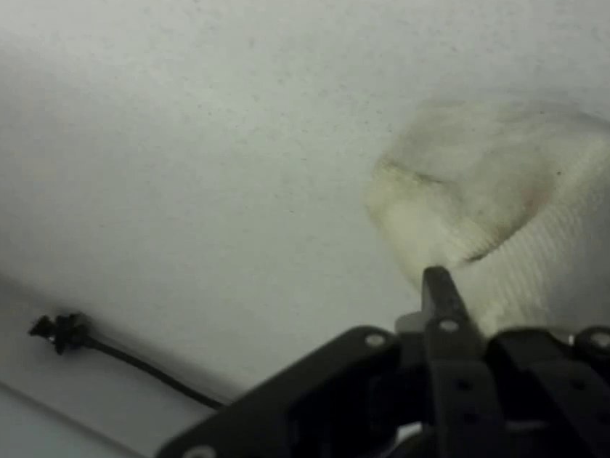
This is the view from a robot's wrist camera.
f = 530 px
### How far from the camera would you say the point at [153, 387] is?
638mm

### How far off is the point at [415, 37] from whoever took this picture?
342mm

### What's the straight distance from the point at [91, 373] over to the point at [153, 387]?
71mm

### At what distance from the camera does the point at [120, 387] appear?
631mm

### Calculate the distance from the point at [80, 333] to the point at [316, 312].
312mm

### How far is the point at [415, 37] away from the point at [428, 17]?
15mm

